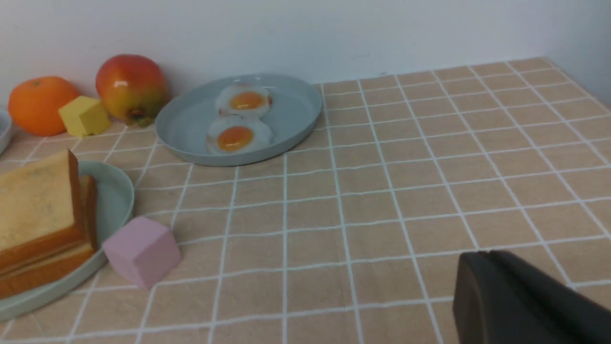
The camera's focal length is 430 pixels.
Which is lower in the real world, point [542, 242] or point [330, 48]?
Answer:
point [542, 242]
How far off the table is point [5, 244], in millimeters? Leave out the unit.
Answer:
44
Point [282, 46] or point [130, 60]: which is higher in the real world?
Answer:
point [130, 60]
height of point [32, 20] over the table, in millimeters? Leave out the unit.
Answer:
113
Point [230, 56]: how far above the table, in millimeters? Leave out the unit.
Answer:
45
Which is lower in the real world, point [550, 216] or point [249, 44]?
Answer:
point [550, 216]
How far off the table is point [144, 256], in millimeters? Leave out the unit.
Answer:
29
